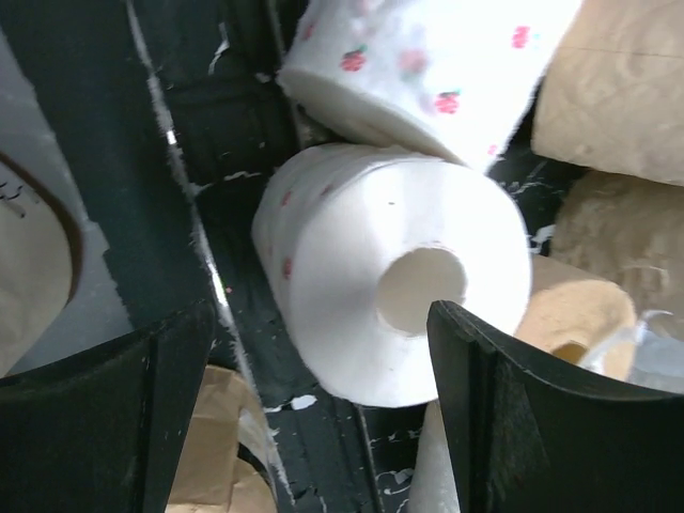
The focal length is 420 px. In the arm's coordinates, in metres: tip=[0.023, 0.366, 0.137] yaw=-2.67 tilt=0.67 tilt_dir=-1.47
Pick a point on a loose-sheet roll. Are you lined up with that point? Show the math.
Loose-sheet roll: pixel (433, 77)
Going straight down, the gripper lands at: (315, 301)
Error right in the image: about 0.048 m
Error up in the image: about 0.081 m
Image right, in the arm's axes = (cos(yaw), sin(yaw)) = (cos(-2.67), sin(-2.67)) = (-0.891, -0.454)
Image up, in the arm's axes = (-sin(yaw), cos(yaw)) = (0.454, -0.891)
Move = error right * image right + error up * image up = 0.048 * (-0.891, -0.454) + 0.081 * (0.454, -0.891) = (-0.006, -0.094) m
Goal = tip + move = (0.023, 0.366) + (-0.006, -0.094) = (0.017, 0.272) m
Distance to move = sqrt((-0.006)^2 + (-0.094)^2) = 0.094 m
Lined up (within 0.02 m)? 0.094 >= 0.02, so no
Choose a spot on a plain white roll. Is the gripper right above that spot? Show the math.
Plain white roll: pixel (433, 494)
Going straight down, the gripper lands at: (315, 301)
Error right in the image: about 0.099 m
Error up in the image: about -0.176 m
Image right, in the arm's axes = (cos(yaw), sin(yaw)) = (cos(-2.67), sin(-2.67)) = (-0.891, -0.454)
Image up, in the arm's axes = (-sin(yaw), cos(yaw)) = (0.454, -0.891)
Move = error right * image right + error up * image up = 0.099 * (-0.891, -0.454) + (-0.176) * (0.454, -0.891) = (-0.168, 0.112) m
Goal = tip + move = (0.023, 0.366) + (-0.168, 0.112) = (-0.145, 0.478) m
Distance to move = sqrt((-0.168)^2 + 0.112^2) = 0.202 m
Lined up (within 0.02 m)? 0.202 >= 0.02, so no
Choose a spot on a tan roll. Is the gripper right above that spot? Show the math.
Tan roll: pixel (578, 309)
Going straight down, the gripper lands at: (315, 301)
Error right in the image: about 0.139 m
Error up in the image: about -0.023 m
Image right, in the arm's axes = (cos(yaw), sin(yaw)) = (cos(-2.67), sin(-2.67)) = (-0.891, -0.454)
Image up, in the arm's axes = (-sin(yaw), cos(yaw)) = (0.454, -0.891)
Move = error right * image right + error up * image up = 0.139 * (-0.891, -0.454) + (-0.023) * (0.454, -0.891) = (-0.134, -0.043) m
Goal = tip + move = (0.023, 0.366) + (-0.134, -0.043) = (-0.111, 0.323) m
Distance to move = sqrt((-0.134)^2 + (-0.043)^2) = 0.141 m
Lined up (within 0.02 m)? 0.141 >= 0.02, so no
